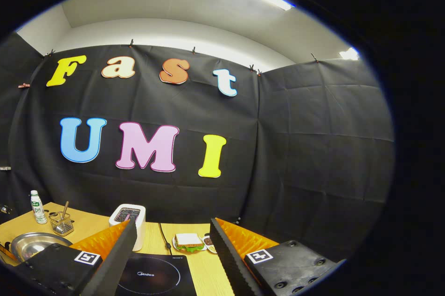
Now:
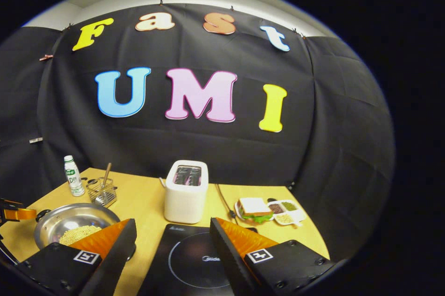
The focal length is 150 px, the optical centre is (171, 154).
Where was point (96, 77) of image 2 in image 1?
[61, 121]
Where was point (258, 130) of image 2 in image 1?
[198, 176]
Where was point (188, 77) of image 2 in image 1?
[137, 131]
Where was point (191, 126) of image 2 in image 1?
[137, 175]
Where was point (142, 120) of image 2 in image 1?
[96, 167]
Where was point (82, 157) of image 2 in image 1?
[44, 191]
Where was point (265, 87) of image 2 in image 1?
[205, 137]
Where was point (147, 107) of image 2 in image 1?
[101, 156]
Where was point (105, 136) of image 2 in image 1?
[64, 176]
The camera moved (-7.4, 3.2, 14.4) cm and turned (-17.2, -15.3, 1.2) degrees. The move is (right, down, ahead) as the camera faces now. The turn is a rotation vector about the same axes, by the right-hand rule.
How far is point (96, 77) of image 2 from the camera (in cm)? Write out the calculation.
Match in image 1: (61, 121)
Lens distortion: too large to triangulate
Depth by eye ≈ 67.5 cm
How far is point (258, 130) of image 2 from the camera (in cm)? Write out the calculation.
Match in image 1: (198, 176)
Lens distortion: too large to triangulate
Depth by eye ≈ 73.0 cm
